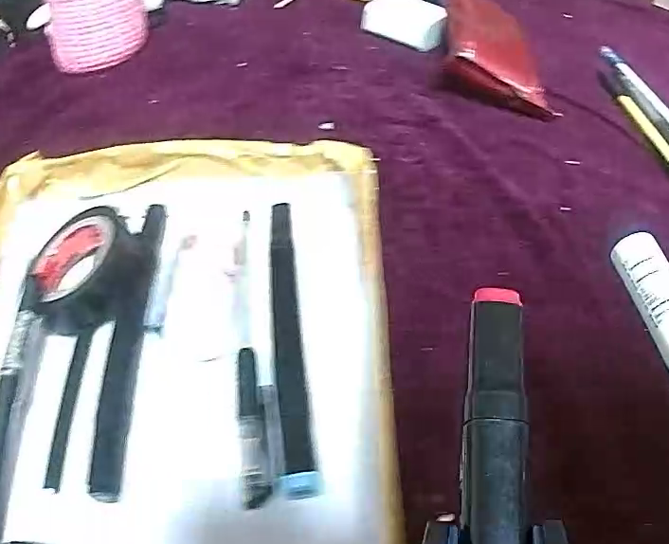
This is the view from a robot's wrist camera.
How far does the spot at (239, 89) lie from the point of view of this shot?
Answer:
392 millimeters
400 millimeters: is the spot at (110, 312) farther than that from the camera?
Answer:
nope
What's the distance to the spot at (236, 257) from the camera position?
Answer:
261 millimeters
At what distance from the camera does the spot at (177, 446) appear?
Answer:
214 millimeters
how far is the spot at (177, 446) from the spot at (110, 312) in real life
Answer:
73 millimeters
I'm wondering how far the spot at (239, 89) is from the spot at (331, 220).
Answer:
164 millimeters
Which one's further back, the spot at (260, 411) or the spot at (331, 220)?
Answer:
the spot at (331, 220)
